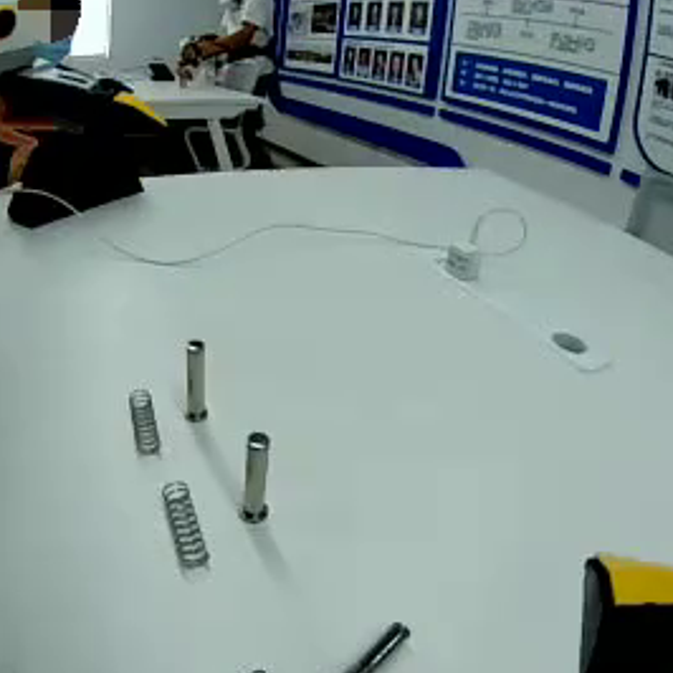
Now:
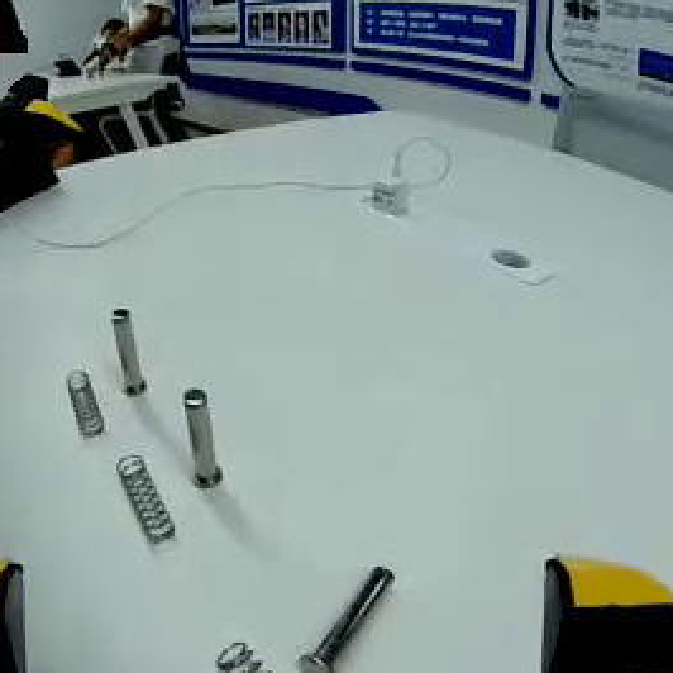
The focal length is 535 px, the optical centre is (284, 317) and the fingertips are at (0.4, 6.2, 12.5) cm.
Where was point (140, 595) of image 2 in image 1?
[169, 615]
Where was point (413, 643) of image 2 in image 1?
out of view
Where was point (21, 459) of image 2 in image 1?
[72, 465]
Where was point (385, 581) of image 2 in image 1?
[401, 635]
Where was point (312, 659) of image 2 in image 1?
out of view
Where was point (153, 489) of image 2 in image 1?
[193, 516]
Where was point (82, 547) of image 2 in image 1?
[117, 561]
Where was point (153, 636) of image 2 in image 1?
[176, 654]
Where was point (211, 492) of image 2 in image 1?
[254, 527]
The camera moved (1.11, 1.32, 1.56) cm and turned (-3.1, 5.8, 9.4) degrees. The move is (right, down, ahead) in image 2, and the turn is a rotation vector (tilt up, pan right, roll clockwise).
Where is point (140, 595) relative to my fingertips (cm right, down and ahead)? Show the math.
In image 1: (169, 615)
Lens distortion: too large to triangulate
Estimated depth ≈ 21.2 cm
Right of the camera ≈ -6.5 cm
Down from the camera ≈ 12.6 cm
Offset = (right, down, depth) - fingertips = (-6.5, 12.6, 21.2) - (0.4, 6.2, 12.5) = (-6.9, 6.4, 8.7) cm
Between the fingers? no
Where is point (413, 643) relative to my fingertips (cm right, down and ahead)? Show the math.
In image 1: out of view, so can't triangulate
Estimated depth ≈ 19.0 cm
Right of the camera ≈ 5.4 cm
Down from the camera ≈ 13.7 cm
Offset = (right, down, depth) - fingertips = (5.4, 13.7, 19.0) - (0.4, 6.2, 12.5) = (5.0, 7.5, 6.5) cm
Between the fingers? no
